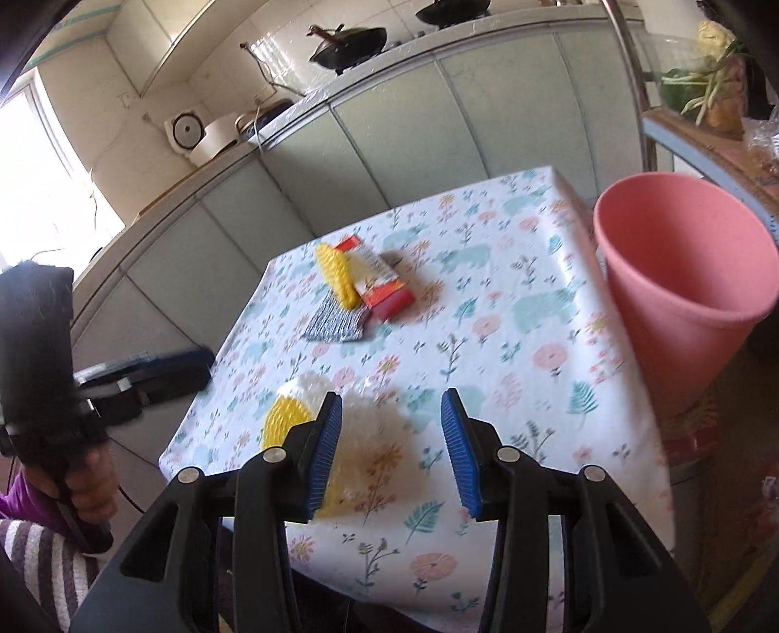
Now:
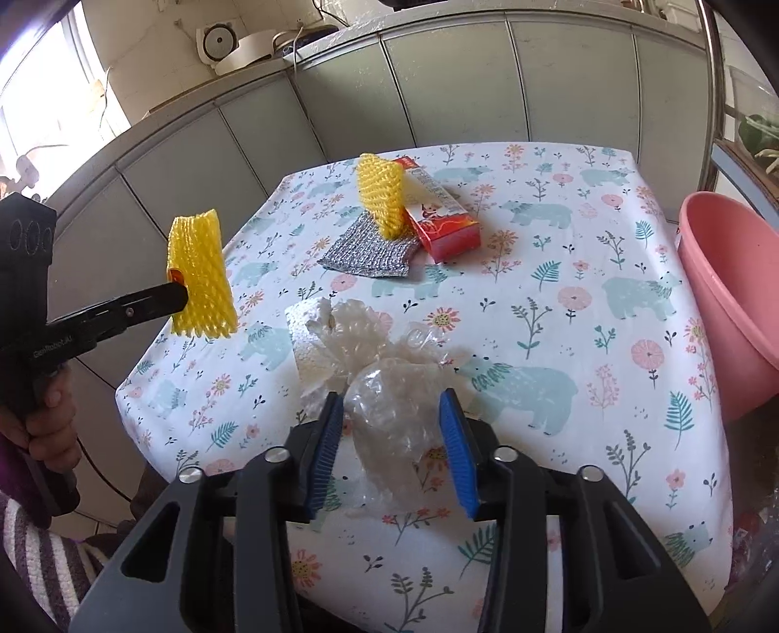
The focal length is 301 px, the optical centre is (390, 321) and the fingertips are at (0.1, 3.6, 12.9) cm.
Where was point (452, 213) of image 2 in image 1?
[386, 281]
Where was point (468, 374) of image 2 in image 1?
[405, 401]
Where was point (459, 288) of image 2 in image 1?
[399, 338]
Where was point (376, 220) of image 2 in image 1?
[337, 296]
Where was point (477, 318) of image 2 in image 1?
[412, 358]
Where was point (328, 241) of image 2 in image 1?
[307, 317]
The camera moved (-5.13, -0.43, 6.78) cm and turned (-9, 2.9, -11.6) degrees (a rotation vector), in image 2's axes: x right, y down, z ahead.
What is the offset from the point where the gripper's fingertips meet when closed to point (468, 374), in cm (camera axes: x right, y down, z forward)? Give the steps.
Same point in image 1: (405, 401)
Lens distortion: small
With the camera's turn undone = (405, 401) rotated by (9, -2.9, 11.6) degrees = (378, 352)
Parallax in x = 378 - 468 = -90 px
Pixels from centre = 378 - 390 = -12 px
Depth = (focal length × move right - pixels from centre × move ahead) / parallax = (301 × (-5.13) - (-12) × 6.78) / (-90) = (-1544.13 - (-81.36)) / (-90) = -1462.77 / (-90) = 16.3 cm
Right of the camera ≈ 4.3 cm
Down from the camera ≈ 3.0 cm
From the fingertips = (right, down, depth) - fingertips = (4.3, 3.0, 16.3) - (0.1, 3.6, 12.9) = (4.2, -0.6, 3.4) cm
Is that point where the fingertips would close? no
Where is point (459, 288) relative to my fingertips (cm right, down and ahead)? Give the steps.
Same point in image 1: (399, 338)
Lens distortion: small
With the camera's turn undone = (399, 338) rotated by (9, -2.9, 11.6) degrees = (385, 291)
Parallax in x = 385 - 459 = -74 px
Pixels from centre = 385 - 390 = -5 px
Depth = (focal length × move right - pixels from centre × move ahead) / parallax = (301 × (-5.13) - (-5) × 6.78) / (-74) = (-1544.13 - (-33.9)) / (-74) = -1510.23 / (-74) = 20.4 cm
Right of the camera = (x - centre x) × depth / focal length = (459 - 390) × 20.4 / 301 = 4.7 cm
Down from the camera = (y - centre y) × depth / focal length = (288 - 321) × 20.4 / 301 = -2.2 cm
From the fingertips = (right, down, depth) - fingertips = (4.7, -2.2, 20.4) - (0.1, 3.6, 12.9) = (4.6, -5.8, 7.5) cm
Is that point where the fingertips would close? no
